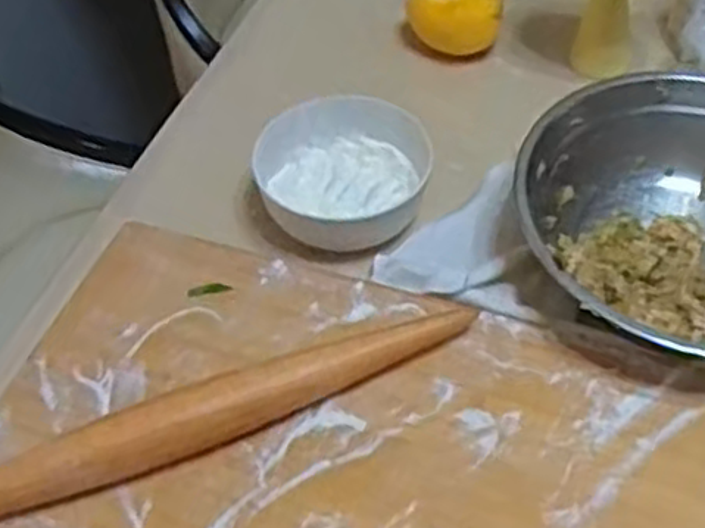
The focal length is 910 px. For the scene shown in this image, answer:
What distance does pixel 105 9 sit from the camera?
1300 mm

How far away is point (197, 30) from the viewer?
107.3 centimetres

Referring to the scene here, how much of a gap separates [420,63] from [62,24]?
2.462 ft

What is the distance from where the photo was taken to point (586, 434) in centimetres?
47.3

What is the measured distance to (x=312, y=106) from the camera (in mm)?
597

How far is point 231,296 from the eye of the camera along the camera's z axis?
1.783 feet

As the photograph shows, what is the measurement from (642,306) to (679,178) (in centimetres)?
13.1

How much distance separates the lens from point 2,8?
3.895 ft

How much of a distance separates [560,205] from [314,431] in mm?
210

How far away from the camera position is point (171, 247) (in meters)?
0.561

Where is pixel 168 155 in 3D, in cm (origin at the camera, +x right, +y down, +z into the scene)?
(-13.1, -7.9, 65.9)

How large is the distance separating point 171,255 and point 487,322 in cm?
19.4

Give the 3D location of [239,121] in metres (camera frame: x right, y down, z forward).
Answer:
(-0.085, -0.108, 0.690)

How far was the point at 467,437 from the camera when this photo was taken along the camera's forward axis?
47.7 centimetres

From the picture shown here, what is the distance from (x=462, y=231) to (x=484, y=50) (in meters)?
0.190

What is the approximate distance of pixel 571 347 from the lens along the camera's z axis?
50.5 centimetres

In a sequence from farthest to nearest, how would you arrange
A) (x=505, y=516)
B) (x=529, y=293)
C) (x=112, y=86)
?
1. (x=112, y=86)
2. (x=529, y=293)
3. (x=505, y=516)

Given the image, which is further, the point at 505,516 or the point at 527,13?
the point at 527,13

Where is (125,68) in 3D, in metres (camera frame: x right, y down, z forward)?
(-0.336, -0.293, 1.367)

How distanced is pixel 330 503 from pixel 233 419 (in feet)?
0.212

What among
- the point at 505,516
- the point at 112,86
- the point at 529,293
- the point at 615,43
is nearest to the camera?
the point at 505,516

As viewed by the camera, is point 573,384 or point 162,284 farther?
point 162,284
